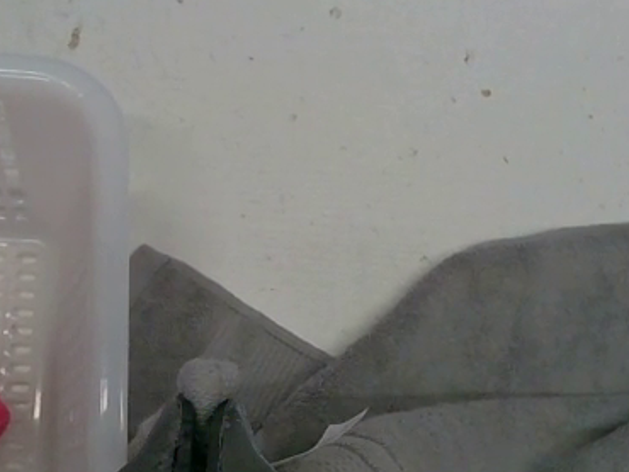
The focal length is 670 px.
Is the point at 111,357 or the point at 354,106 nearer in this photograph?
the point at 111,357

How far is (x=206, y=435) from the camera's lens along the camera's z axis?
119 mm

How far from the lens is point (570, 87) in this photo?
459mm

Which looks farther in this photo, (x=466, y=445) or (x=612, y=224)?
(x=612, y=224)

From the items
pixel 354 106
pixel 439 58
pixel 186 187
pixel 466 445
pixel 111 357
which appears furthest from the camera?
pixel 439 58

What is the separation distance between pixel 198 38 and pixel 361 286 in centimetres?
17.9

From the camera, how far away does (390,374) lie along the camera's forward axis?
34.4cm

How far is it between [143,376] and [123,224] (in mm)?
104

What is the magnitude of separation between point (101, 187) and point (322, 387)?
15.2 cm

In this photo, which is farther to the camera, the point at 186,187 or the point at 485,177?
the point at 485,177

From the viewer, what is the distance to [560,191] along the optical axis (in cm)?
42.6

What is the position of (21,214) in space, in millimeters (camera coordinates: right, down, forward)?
(-145, -11, 317)

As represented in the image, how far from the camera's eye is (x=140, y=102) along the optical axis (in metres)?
0.379

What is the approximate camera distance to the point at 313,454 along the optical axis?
321 mm

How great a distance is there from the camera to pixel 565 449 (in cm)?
35.3

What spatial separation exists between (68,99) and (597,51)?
1.198ft

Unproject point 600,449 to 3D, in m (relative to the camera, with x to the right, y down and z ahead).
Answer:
(0.147, 0.110, 0.346)

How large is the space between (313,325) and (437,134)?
14.7 cm

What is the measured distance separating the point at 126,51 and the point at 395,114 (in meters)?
0.165

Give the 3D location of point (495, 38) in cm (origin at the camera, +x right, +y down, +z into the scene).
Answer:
(11.7, -12.8, 46.0)

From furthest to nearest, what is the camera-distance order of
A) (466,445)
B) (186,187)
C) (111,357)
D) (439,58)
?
(439,58) > (186,187) > (466,445) > (111,357)

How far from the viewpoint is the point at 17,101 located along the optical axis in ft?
0.851

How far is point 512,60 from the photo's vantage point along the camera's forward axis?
0.456 meters
